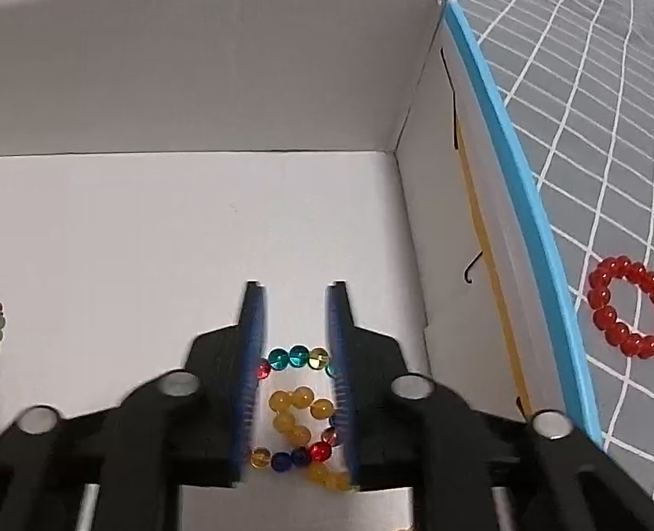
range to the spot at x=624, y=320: 24.8 cm
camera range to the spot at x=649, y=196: 30.4 cm
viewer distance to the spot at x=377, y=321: 23.4 cm
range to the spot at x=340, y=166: 27.1 cm
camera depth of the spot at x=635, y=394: 22.6 cm
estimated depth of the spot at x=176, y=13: 17.3 cm
